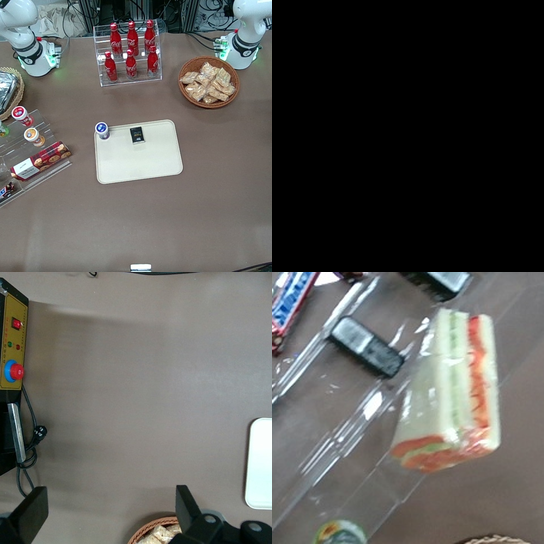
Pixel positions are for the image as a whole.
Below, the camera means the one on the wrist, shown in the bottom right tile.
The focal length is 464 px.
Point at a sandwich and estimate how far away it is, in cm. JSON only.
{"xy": [452, 391], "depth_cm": 34.9}
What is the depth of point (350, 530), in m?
0.42
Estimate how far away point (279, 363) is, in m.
0.55
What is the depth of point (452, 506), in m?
0.61
